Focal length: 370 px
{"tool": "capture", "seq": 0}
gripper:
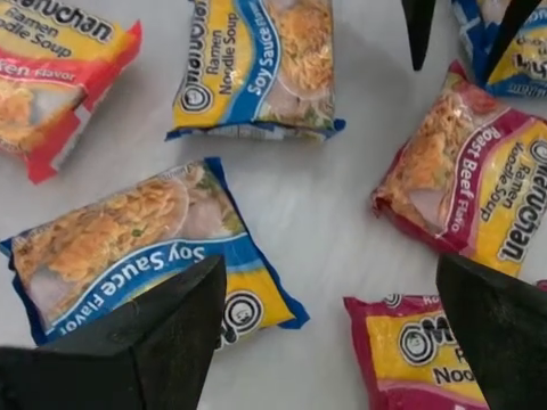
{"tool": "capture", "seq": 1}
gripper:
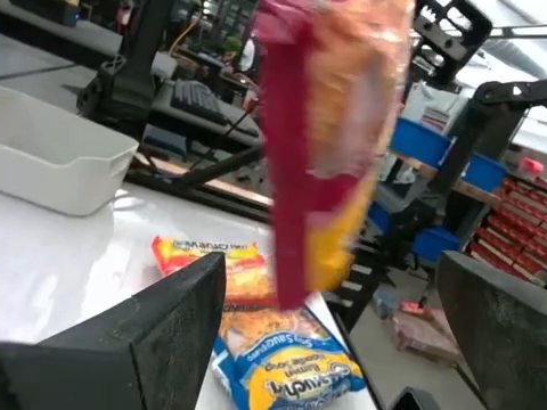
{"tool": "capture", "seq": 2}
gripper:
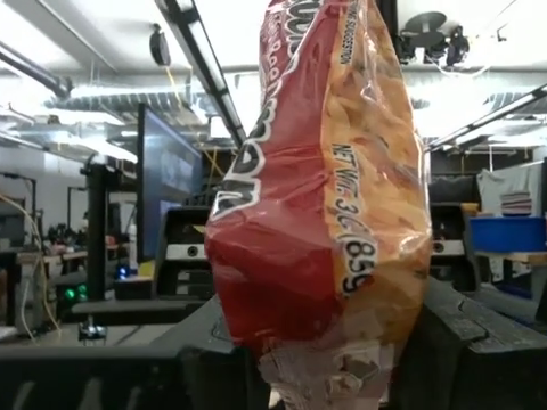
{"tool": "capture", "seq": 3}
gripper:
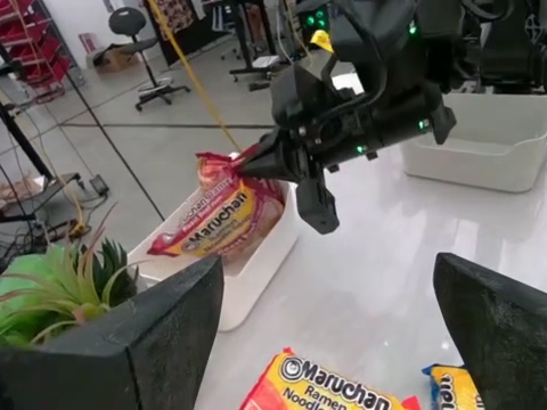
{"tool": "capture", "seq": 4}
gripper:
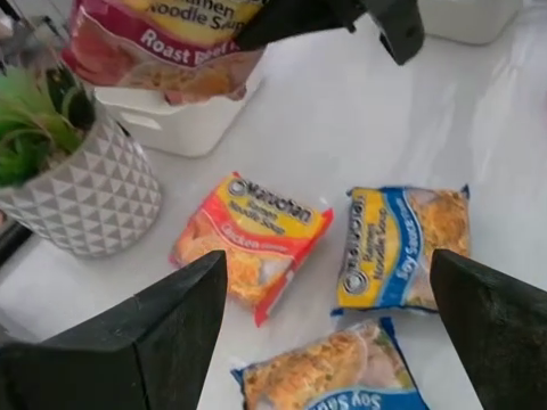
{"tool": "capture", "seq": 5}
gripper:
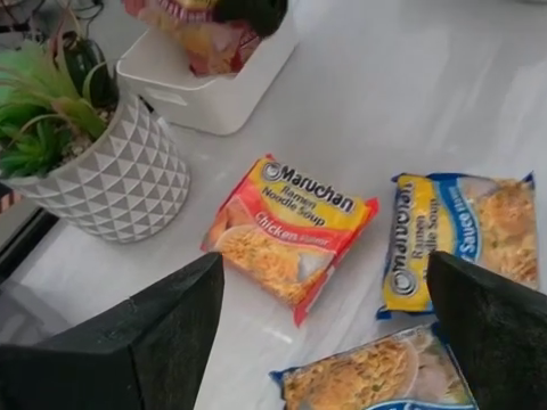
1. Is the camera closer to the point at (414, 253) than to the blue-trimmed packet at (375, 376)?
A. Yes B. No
B. No
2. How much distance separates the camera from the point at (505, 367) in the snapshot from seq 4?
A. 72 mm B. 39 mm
A. 72 mm
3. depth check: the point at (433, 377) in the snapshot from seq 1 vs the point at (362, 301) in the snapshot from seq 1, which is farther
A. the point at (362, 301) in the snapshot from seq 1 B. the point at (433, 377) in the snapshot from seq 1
B. the point at (433, 377) in the snapshot from seq 1
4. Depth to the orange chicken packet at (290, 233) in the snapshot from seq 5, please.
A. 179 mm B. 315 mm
B. 315 mm
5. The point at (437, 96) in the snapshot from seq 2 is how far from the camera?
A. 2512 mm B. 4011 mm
B. 4011 mm
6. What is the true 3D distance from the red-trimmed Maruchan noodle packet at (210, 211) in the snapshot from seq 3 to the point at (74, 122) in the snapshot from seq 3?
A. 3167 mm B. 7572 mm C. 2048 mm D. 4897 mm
D. 4897 mm
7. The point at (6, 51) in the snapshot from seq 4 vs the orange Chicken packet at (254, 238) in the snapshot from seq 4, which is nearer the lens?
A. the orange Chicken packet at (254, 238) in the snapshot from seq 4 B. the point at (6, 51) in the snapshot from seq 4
A. the orange Chicken packet at (254, 238) in the snapshot from seq 4
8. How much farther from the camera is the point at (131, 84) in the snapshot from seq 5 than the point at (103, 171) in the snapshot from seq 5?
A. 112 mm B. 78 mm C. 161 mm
A. 112 mm
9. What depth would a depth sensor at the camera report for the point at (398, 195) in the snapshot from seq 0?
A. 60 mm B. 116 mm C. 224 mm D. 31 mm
C. 224 mm
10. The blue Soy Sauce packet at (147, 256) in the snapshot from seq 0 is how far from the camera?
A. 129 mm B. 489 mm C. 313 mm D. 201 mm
D. 201 mm
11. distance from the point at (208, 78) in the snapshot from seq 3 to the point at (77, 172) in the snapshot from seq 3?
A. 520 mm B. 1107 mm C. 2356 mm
C. 2356 mm
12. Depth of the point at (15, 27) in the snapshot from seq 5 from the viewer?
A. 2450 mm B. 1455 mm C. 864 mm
A. 2450 mm
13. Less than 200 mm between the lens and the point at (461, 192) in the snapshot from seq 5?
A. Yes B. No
B. No
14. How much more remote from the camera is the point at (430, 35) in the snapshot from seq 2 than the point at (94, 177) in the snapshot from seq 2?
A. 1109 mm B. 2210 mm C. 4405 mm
B. 2210 mm
